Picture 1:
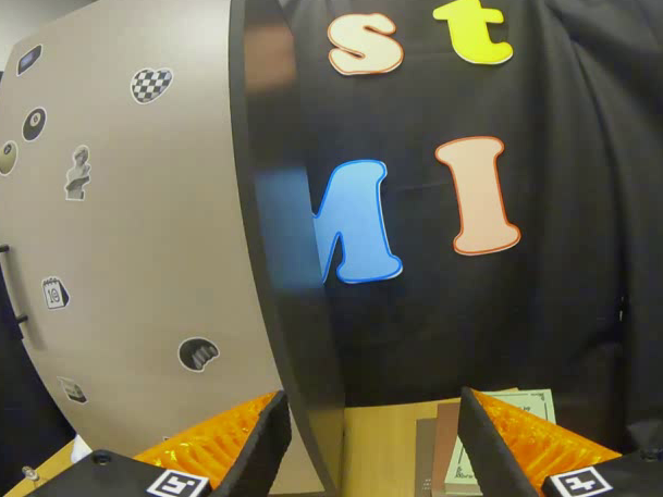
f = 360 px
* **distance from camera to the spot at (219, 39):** 266 mm
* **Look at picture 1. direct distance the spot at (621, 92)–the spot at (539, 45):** 316 mm
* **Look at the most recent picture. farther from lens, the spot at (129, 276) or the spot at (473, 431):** the spot at (129, 276)
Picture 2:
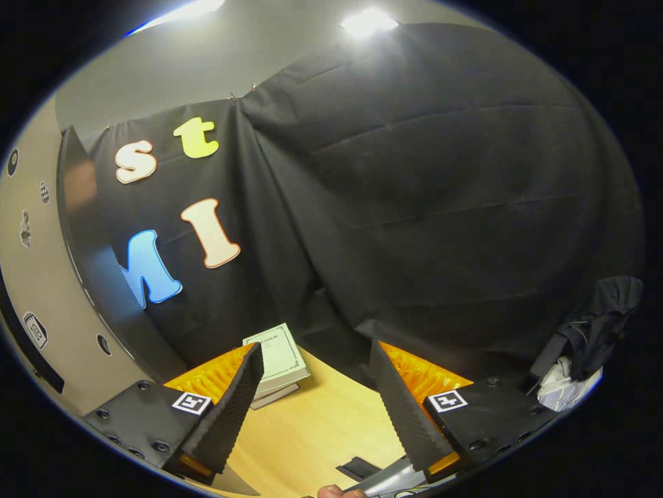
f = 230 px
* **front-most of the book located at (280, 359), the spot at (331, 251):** the book located at (280, 359)
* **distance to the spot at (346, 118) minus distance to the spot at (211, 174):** -185 mm
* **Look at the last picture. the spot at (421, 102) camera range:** 502 mm
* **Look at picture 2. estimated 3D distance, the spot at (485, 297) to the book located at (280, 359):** 667 mm
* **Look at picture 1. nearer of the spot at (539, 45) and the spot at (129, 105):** the spot at (129, 105)
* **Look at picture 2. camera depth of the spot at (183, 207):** 748 mm
